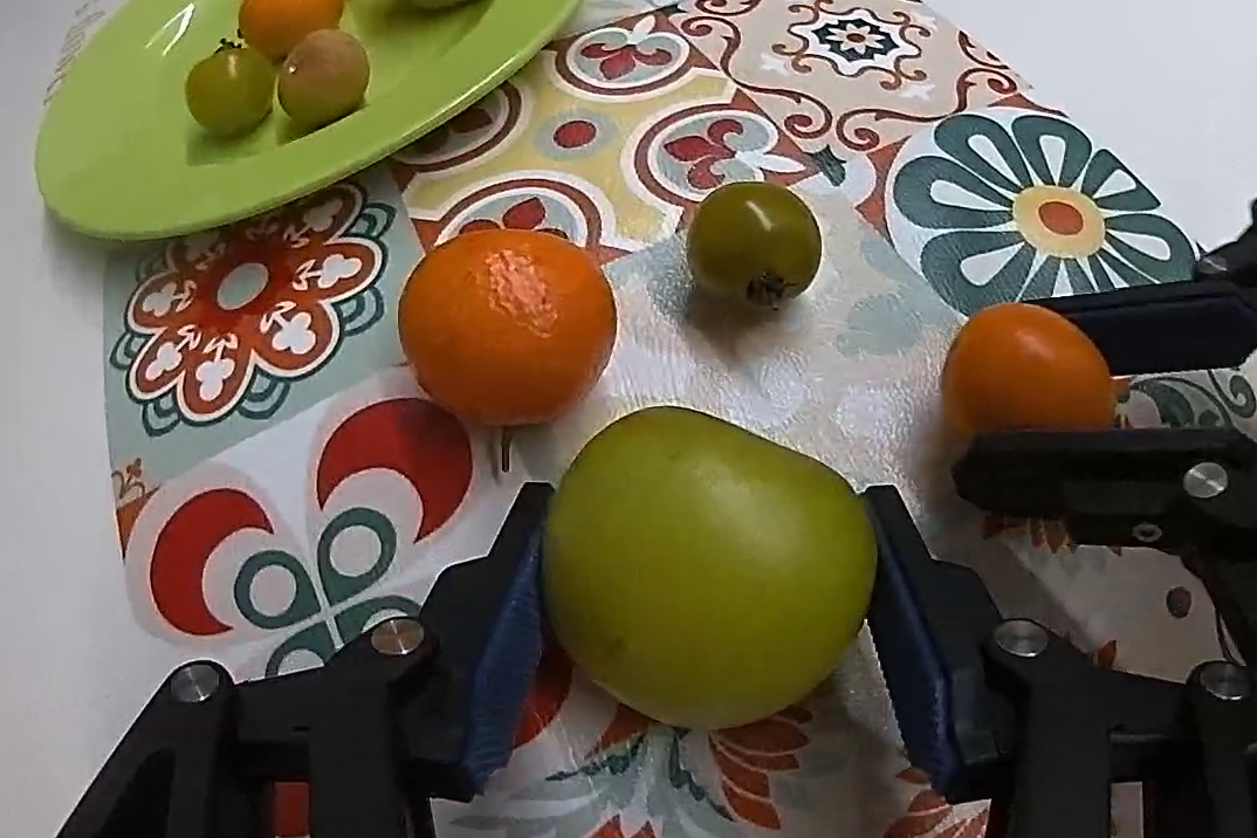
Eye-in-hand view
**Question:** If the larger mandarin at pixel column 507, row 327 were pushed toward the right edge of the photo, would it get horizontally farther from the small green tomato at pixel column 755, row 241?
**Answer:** no

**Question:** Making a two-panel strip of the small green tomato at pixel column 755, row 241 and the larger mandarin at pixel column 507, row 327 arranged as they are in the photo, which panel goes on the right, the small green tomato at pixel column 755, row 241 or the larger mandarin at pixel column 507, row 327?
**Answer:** the small green tomato

